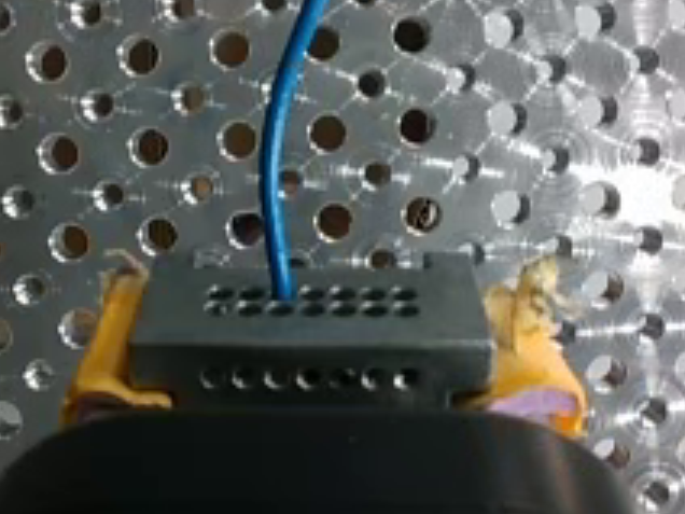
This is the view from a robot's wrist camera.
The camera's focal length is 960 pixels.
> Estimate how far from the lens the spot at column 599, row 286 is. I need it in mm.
Somewhere near 225 mm.
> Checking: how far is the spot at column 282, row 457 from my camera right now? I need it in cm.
Its depth is about 8.1 cm.
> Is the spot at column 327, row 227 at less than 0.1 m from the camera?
No
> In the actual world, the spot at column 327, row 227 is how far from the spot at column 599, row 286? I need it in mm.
Approximately 64 mm.
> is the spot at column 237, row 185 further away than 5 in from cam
Yes
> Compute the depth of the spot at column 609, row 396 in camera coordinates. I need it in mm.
The camera is 229 mm from the spot at column 609, row 396.
